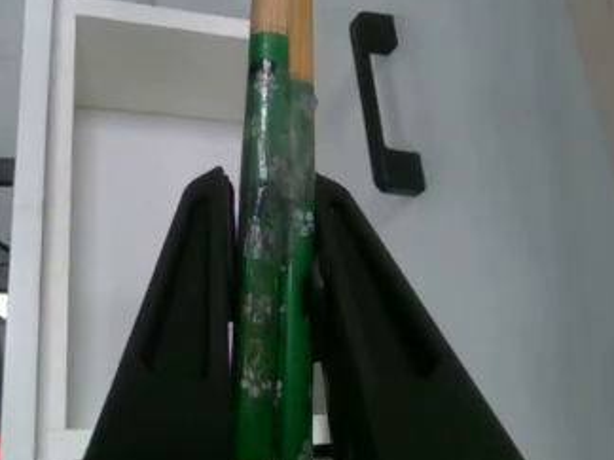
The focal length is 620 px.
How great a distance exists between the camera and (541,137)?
0.249 meters

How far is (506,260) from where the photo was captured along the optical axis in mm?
265

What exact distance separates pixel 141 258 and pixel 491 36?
0.361 m

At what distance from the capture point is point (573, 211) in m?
0.234

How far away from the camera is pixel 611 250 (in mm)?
219

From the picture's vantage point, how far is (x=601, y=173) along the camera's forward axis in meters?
0.223

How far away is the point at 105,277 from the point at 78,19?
21.5cm

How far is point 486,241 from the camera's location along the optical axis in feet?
0.907

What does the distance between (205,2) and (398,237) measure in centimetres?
48.3

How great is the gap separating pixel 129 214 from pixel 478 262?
355 millimetres

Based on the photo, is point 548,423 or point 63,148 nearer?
point 548,423

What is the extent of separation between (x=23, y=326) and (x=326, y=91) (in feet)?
0.801

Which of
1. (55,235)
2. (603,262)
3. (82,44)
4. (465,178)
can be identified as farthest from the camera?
(82,44)

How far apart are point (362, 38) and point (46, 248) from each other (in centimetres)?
22.9

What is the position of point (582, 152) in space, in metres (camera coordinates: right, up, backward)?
(0.096, 0.027, -0.231)

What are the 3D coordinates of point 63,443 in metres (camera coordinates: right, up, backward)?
(-0.141, -0.124, -0.346)

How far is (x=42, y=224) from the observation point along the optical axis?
356 mm

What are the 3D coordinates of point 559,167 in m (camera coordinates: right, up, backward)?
(0.091, 0.023, -0.240)

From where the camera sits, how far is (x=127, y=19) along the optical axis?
1.497ft

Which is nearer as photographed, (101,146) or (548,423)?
(548,423)

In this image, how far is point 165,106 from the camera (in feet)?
1.897

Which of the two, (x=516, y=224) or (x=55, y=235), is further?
(x=55, y=235)

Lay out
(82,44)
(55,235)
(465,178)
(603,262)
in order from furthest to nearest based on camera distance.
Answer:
(82,44), (55,235), (465,178), (603,262)
